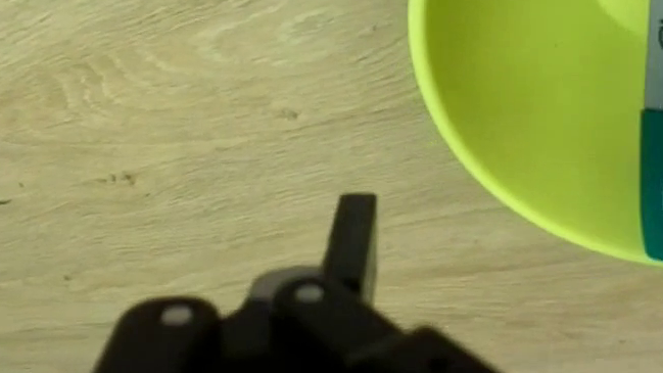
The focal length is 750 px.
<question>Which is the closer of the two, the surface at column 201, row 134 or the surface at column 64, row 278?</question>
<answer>The surface at column 201, row 134.</answer>
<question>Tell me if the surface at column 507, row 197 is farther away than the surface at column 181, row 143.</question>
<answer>No.</answer>
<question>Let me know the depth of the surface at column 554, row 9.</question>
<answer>25.9 cm.</answer>
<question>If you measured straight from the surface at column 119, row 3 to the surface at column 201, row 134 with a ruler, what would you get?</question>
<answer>7.8 cm.</answer>
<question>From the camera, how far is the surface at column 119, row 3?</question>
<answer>36.1 cm.</answer>
